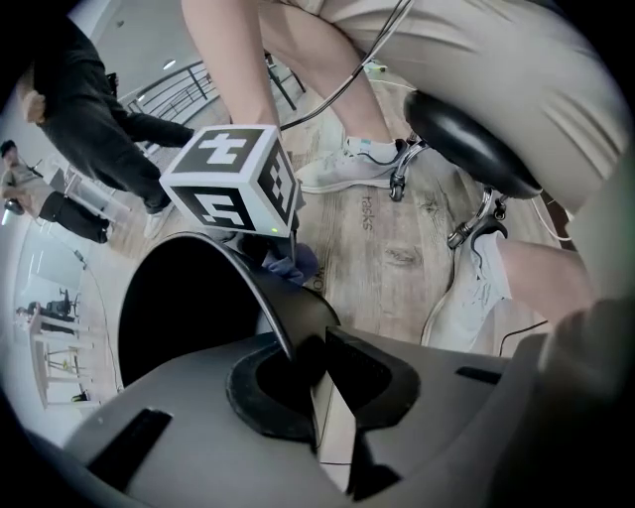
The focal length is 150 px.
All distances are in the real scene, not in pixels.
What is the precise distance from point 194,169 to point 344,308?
0.303 metres

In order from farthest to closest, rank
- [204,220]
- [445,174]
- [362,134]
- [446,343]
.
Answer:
[445,174] → [362,134] → [446,343] → [204,220]

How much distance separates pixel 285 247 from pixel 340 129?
621 mm

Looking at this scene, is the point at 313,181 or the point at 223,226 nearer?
the point at 223,226

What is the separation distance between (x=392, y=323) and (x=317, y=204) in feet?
1.093

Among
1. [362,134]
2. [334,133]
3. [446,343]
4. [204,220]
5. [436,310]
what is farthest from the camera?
[334,133]

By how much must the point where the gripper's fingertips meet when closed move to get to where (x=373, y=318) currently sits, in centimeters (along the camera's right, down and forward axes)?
(10.0, 7.7, 16.2)

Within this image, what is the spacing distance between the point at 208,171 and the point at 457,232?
41.5 centimetres

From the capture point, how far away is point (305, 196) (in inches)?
16.03

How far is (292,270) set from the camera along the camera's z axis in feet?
0.655

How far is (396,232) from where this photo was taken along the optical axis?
32.5 cm

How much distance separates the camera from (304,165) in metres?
0.462

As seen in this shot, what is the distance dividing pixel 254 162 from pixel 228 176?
0.053 ft

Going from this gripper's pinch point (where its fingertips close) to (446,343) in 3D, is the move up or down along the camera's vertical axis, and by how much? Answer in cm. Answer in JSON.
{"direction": "down", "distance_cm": 10.5}

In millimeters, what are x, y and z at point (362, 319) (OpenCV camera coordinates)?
(87, 133, 275)

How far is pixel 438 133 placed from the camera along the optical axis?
0.161 metres

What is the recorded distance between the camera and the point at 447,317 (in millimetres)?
202

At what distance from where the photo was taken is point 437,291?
0.264 m

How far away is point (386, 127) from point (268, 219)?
1.235 ft

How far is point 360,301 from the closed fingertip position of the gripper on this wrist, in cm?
20.0

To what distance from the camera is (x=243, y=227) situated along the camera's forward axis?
0.115 meters

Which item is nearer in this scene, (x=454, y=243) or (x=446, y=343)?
(x=446, y=343)

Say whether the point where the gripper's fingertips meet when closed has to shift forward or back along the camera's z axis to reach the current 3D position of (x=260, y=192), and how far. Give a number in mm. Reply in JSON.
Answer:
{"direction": "back", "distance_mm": 29}

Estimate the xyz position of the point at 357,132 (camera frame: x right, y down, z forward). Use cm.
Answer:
(8.7, -26.9, 27.6)

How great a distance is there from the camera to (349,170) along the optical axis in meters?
0.334

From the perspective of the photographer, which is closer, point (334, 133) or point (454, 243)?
point (454, 243)

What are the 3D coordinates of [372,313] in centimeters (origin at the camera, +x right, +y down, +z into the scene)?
(10.7, 12.0, 27.6)
